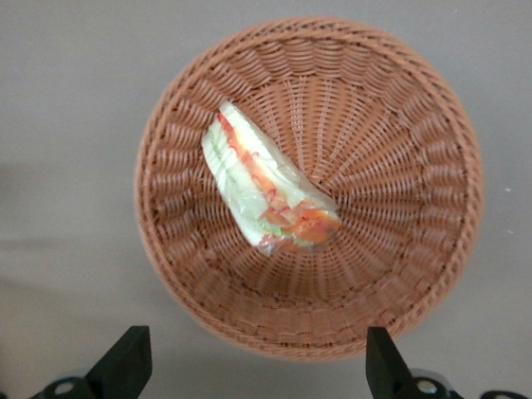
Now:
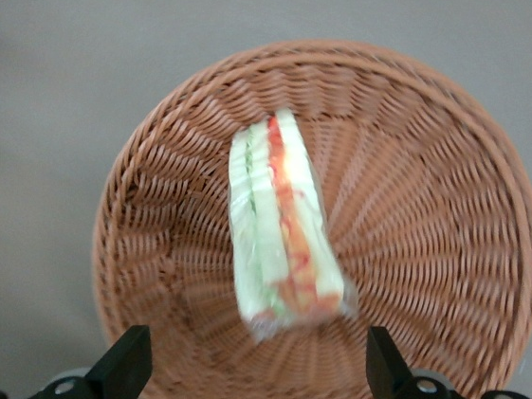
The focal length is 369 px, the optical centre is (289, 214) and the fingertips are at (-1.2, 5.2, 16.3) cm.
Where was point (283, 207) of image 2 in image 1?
[249, 168]
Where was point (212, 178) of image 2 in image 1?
[205, 178]
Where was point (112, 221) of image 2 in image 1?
[155, 241]
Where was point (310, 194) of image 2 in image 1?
[262, 150]
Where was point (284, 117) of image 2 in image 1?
[226, 109]
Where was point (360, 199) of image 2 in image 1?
[313, 135]
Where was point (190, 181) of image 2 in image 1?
[191, 188]
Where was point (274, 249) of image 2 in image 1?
[252, 195]
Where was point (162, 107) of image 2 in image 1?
[143, 149]
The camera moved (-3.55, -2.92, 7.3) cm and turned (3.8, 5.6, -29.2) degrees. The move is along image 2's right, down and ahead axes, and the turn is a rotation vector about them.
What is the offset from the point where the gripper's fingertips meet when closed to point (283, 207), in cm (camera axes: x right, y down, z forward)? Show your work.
Same point in image 1: (249, 168)
Lens distortion: small
With the camera's turn undone = (249, 168) rotated by (-3.8, -5.6, 29.2) degrees = (236, 169)
Parallax in x = 236 − 283 = -47 px
Pixels from centre = 236 − 289 = -53 px
Depth = (focal length × move right − pixels from centre × move ahead) ÷ parallax = (369 × (-3.55) − (-53) × 7.3) ÷ (-47) = (-1309.95 − (-386.9)) ÷ (-47) = -923.05 ÷ (-47) = 19.6 cm
Right of the camera = (x − centre x) × depth ÷ focal length = (283 − 289) × 19.6 ÷ 369 = -0.3 cm
Down from the camera = (y − centre y) × depth ÷ focal length = (207 − 214) × 19.6 ÷ 369 = -0.4 cm
Offset = (right, down, depth) − fingertips = (-0.3, -0.4, 19.6) − (-1.2, 5.2, 16.3) = (0.9, -5.6, 3.3) cm
Would the fingertips close on that exact spot? no
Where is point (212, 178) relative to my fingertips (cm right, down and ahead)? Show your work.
Same point in image 1: (205, 178)
Lens distortion: small
With the camera's turn undone = (205, 178) rotated by (-3.8, -5.6, 29.2) degrees = (191, 155)
Parallax in y = 155 − 178 = -23 px
Pixels from centre = 155 − 214 = -59 px
Depth = (focal length × move down − pixels from centre × move ahead) ÷ parallax = (369 × (-2.92) − (-59) × 7.3) ÷ (-23) = (-1077.48 − (-430.7)) ÷ (-23) = -646.78 ÷ (-23) = 28.1 cm
Right of the camera = (x − centre x) × depth ÷ focal length = (212 − 289) × 28.1 ÷ 369 = -5.9 cm
Down from the camera = (y − centre y) × depth ÷ focal length = (178 − 214) × 28.1 ÷ 369 = -2.7 cm
Offset = (right, down, depth) − fingertips = (-5.9, -2.7, 28.1) − (-1.2, 5.2, 16.3) = (-4.7, -7.9, 11.8) cm
Would the fingertips close on that exact spot? no
